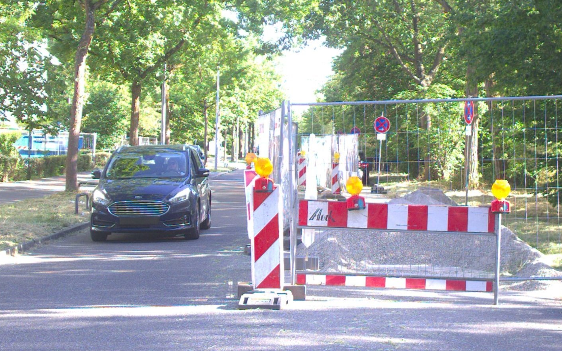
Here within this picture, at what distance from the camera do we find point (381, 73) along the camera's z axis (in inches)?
2579

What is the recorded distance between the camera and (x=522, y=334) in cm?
1160

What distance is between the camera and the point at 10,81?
53.9m

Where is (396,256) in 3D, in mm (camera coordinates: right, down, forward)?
(1567, 1097, 18466)

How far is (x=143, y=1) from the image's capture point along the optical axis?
3734 centimetres

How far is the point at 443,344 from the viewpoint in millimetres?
10843

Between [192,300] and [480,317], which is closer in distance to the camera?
[480,317]

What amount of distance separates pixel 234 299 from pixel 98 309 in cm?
145

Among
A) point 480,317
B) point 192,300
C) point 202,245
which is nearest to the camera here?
point 480,317

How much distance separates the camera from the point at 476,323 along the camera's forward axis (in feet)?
40.2

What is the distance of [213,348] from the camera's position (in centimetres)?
1051

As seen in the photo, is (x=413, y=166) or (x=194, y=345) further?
(x=413, y=166)

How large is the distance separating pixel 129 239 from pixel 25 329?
36.8ft

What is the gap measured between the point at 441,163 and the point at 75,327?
4153 centimetres

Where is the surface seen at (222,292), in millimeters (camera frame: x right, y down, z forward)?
(-631, 1247, 14574)

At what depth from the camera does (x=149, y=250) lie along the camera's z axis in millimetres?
21188

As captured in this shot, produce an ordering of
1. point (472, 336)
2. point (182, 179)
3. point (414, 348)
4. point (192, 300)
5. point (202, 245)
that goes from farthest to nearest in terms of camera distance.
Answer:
point (182, 179), point (202, 245), point (192, 300), point (472, 336), point (414, 348)

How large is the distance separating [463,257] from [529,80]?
10930mm

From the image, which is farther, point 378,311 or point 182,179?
point 182,179

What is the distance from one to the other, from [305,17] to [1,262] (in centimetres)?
3008

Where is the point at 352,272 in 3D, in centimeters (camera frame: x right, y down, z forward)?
(88, 118, 1668)

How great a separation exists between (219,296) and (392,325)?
2.92m

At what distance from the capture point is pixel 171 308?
43.8 ft
